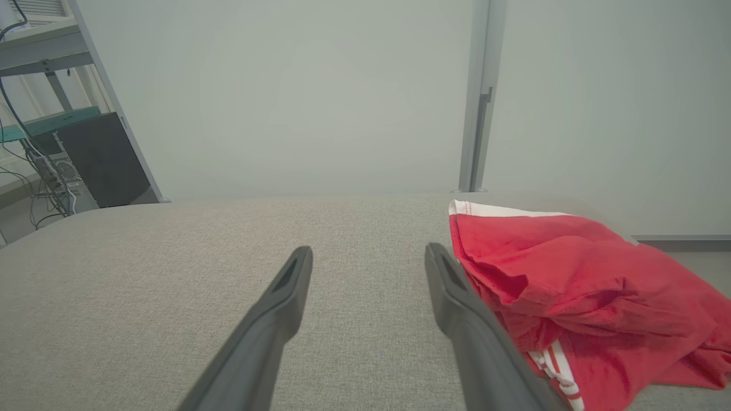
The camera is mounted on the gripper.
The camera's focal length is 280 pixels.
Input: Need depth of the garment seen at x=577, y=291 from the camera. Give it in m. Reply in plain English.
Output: The distance between the lens and the garment seen at x=577, y=291 is 0.18 metres.
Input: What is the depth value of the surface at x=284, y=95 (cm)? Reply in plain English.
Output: In this image, the depth of the surface at x=284, y=95 is roughly 71 centimetres.
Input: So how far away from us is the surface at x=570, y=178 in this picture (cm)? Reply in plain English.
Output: The range from the camera to the surface at x=570, y=178 is 74 centimetres.
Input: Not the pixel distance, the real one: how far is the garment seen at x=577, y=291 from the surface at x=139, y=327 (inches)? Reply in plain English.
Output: In the real scene, the garment seen at x=577, y=291 and the surface at x=139, y=327 are separated by 15 inches, point to point.
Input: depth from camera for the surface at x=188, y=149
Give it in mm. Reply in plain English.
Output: Measured from the camera, the surface at x=188, y=149 is 817 millimetres away.
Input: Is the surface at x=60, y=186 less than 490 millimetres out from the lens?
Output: no
